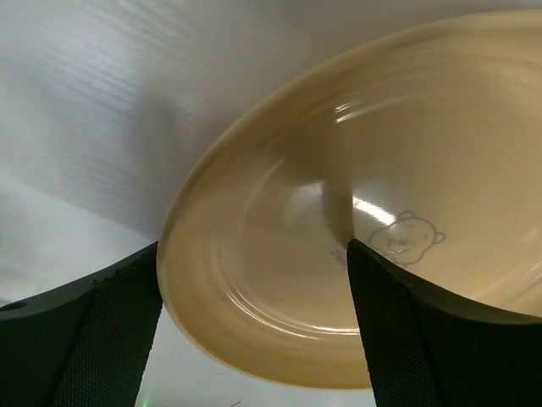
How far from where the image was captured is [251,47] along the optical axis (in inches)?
3.90

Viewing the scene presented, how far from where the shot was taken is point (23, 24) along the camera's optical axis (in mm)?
93

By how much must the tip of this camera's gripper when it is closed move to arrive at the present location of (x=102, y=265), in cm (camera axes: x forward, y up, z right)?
(0.9, -1.2, -7.4)

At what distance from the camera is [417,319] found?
0.072 metres

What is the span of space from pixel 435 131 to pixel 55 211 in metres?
0.151

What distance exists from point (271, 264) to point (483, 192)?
3.70 inches

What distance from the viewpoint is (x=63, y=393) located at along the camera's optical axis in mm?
72

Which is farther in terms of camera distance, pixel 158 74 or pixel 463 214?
pixel 463 214

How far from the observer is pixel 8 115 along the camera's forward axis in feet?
0.359

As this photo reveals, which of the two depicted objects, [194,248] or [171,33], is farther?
[194,248]

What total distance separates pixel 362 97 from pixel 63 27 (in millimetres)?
91

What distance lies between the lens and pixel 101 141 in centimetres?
11.7

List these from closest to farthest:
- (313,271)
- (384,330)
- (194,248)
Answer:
(384,330) < (194,248) < (313,271)

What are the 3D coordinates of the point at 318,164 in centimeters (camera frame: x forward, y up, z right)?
(12.4, 1.5, 1.8)

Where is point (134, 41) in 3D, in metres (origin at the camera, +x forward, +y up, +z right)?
(0.097, 0.049, -0.040)

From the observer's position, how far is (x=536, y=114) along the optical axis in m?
0.115

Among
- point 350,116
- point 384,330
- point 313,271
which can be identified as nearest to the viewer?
point 384,330

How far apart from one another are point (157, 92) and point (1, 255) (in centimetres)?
11.5

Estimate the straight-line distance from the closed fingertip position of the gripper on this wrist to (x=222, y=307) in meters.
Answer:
0.040

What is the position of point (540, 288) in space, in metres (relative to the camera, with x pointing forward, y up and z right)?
(0.169, -0.042, 0.139)

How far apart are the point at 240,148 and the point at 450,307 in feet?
0.255

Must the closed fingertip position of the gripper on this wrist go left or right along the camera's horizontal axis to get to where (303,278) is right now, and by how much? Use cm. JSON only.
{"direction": "right", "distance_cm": 2.2}

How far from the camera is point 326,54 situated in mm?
101

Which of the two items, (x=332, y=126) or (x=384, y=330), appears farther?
(x=332, y=126)

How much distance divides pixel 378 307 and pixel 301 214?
0.171 feet

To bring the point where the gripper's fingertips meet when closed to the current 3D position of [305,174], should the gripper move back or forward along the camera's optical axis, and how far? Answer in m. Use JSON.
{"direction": "back", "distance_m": 0.024}

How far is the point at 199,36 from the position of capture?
97 mm
